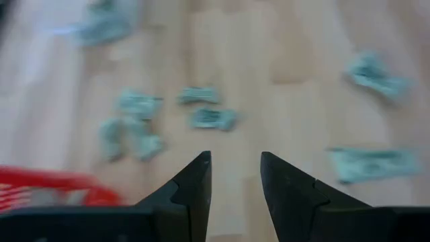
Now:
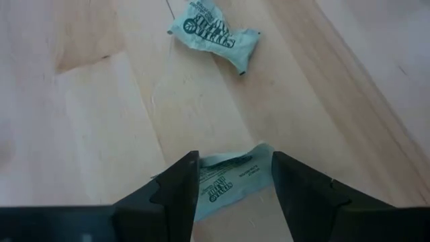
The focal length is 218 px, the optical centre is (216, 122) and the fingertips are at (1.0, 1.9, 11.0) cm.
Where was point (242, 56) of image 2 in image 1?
[395, 92]
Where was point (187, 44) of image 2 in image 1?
[355, 81]
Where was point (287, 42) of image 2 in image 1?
out of view
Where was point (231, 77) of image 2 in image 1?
[381, 105]
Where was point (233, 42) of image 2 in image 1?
[389, 84]
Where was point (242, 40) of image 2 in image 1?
[396, 84]
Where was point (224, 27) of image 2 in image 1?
[382, 74]
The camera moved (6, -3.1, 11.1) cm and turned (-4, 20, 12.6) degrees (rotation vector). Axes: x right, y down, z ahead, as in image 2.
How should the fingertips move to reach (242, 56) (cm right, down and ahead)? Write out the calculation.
In image 1: (395, 92)
Lens distortion: too large to triangulate
Depth by eye ≈ 11.9 cm
Right of the camera = (x − centre x) × depth / focal length = (242 − 216) × 11.9 / 218 = 1.4 cm
Down from the camera = (y − centre y) × depth / focal length = (56 − 122) × 11.9 / 218 = -3.6 cm
Offset = (right, down, depth) − fingertips = (1.4, -3.6, 11.9) − (1.0, 1.9, 11.0) = (0.4, -5.5, 0.9) cm
Would the fingertips close on that exact spot? no
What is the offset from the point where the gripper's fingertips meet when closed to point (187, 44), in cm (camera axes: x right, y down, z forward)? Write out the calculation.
In image 1: (355, 81)
Lens distortion: small
With the camera's turn undone = (355, 81) rotated by (4, -20, -12.6) degrees = (255, 53)
Disparity in x = 255 − 187 = 68 px
Pixels from centre = 255 − 216 = 39 px
Depth = (focal length × move right − pixels from centre × move ahead) / disparity = (218 × 6 − 39 × 11.1) / 68 = (1308 − 432.9) / 68 = 875.1 / 68 = 12.9 cm
Right of the camera = (x − centre x) × depth / focal length = (187 − 216) × 12.9 / 218 = -1.7 cm
Down from the camera = (y − centre y) × depth / focal length = (44 − 122) × 12.9 / 218 = -4.6 cm
Offset = (right, down, depth) − fingertips = (-1.7, -4.6, 12.9) − (1.0, 1.9, 11.0) = (-2.7, -6.5, 1.9) cm
Would the fingertips close on that exact spot? no
